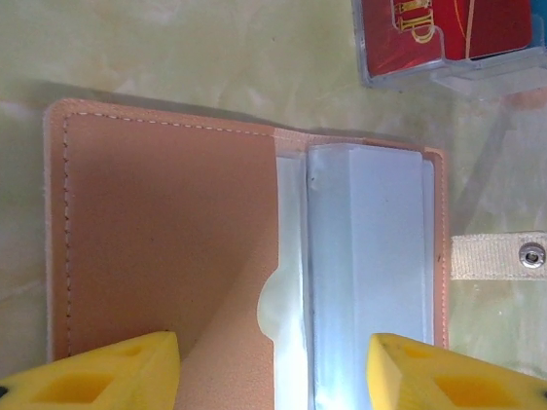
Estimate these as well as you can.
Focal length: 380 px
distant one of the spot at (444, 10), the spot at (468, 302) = spot at (468, 302)
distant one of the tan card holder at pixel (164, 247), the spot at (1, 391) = tan card holder at pixel (164, 247)
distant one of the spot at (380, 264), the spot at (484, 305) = spot at (484, 305)
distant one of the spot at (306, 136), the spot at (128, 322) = spot at (306, 136)
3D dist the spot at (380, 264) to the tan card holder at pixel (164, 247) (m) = 0.075
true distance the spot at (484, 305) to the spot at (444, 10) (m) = 0.163
